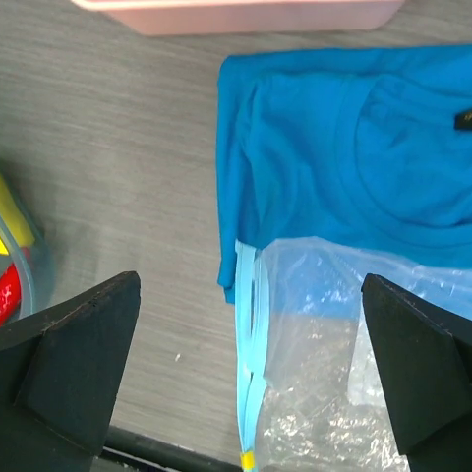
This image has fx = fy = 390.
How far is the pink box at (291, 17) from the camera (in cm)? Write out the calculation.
True span ≈ 19.2 cm
Edge pixels: (114, 17), (389, 17)
Span in the image = 389 - 114 = 275 px
Distance from the camera = focal length * true span / span in the image = 390 * 19.2 / 275 = 27.2 cm
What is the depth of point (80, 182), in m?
0.348
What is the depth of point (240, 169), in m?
0.313
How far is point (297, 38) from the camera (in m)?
0.303
